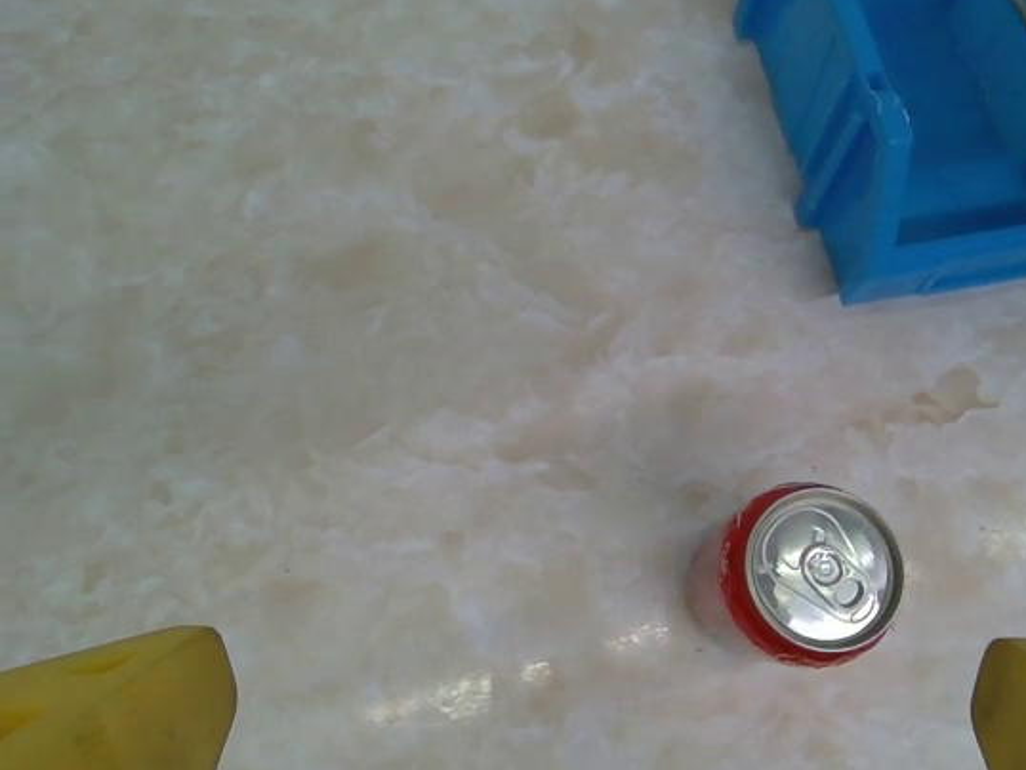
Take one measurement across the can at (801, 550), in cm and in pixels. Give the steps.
True size ≈ 6.1 cm
Endpoints: (778, 659), (816, 484)
Size in the image = √((816 - 778)² + (659 - 484)²) = 179 px
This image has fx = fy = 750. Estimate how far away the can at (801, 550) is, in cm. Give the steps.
Distance from the camera = focal length · true size / size in the image = 750 · 6.1 / 179 = 25.6 cm
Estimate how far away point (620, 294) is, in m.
0.410
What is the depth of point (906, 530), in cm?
37.3
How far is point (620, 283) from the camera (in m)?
0.413
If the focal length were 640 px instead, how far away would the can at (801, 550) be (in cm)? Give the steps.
Distance from the camera = focal length · true size / size in the image = 640 · 6.1 / 179 = 21.8 cm
